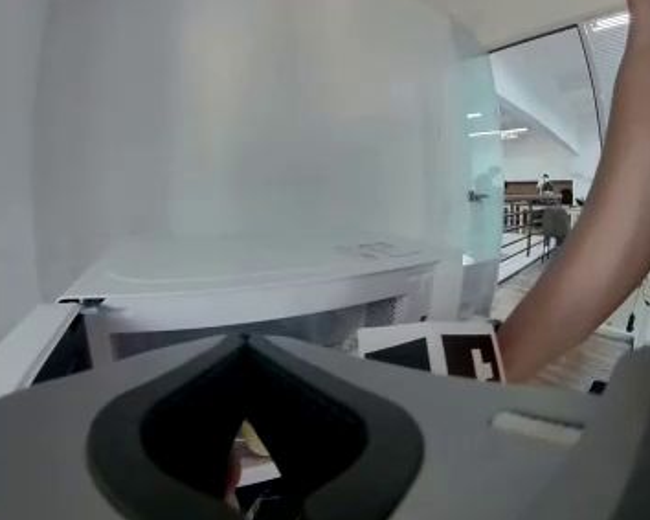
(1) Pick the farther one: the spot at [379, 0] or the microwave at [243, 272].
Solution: the spot at [379, 0]
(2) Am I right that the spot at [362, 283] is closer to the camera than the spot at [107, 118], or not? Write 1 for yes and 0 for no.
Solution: 1
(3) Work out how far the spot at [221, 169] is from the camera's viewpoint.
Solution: 98.1 centimeters
